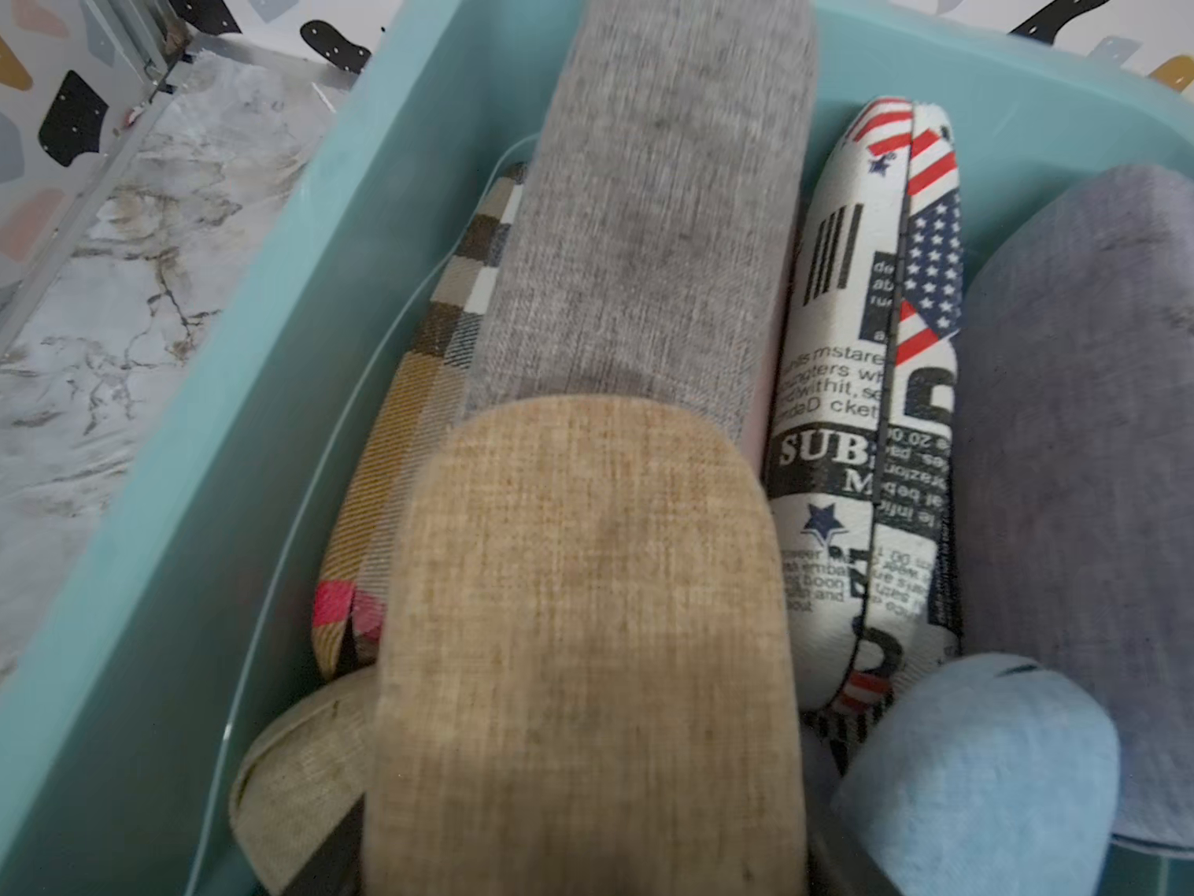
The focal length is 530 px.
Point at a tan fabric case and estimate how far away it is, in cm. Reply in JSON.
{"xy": [586, 615], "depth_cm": 7.2}
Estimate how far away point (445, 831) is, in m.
0.07
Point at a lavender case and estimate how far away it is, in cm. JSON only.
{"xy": [1126, 489], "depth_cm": 10.8}
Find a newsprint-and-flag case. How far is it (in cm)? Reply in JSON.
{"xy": [864, 409], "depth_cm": 11.7}
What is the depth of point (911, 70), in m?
0.15
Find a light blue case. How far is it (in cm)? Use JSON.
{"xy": [978, 779], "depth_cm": 8.4}
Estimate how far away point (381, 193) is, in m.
0.12
